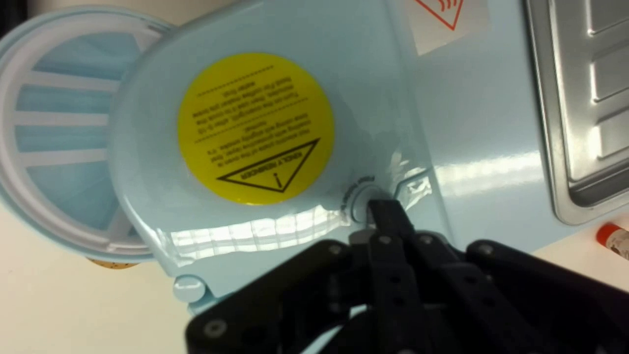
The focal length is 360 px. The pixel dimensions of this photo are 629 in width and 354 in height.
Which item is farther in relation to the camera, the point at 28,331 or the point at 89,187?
the point at 28,331

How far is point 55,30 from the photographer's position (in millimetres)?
142

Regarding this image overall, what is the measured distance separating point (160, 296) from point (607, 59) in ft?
1.462

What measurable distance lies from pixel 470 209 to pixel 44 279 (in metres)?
0.427

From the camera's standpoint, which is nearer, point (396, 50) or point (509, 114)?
point (396, 50)

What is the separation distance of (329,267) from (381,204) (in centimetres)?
5.6

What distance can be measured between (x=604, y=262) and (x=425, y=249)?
55.8 centimetres

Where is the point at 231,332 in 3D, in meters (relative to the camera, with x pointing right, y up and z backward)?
(-0.020, -0.037, -0.085)

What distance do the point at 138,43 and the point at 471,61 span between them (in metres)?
0.146

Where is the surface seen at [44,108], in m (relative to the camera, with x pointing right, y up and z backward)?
(-0.121, 0.031, -0.161)

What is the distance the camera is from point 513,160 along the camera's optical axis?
7.31 inches

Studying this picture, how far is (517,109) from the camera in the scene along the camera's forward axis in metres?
0.176

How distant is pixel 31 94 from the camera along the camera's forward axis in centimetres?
15.5

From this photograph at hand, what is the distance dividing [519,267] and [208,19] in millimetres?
136

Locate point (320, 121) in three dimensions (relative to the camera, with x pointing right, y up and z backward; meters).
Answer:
(0.003, 0.024, -0.153)

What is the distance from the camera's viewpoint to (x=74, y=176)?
0.578ft

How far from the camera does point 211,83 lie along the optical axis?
14.0 cm

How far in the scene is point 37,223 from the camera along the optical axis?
0.540 ft

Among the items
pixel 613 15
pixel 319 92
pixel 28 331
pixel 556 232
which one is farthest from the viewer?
pixel 28 331

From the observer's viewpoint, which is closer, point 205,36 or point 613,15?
point 205,36

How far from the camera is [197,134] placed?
146 millimetres

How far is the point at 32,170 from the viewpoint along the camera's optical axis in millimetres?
163

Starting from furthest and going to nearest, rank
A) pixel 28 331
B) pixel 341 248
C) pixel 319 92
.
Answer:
pixel 28 331, pixel 319 92, pixel 341 248
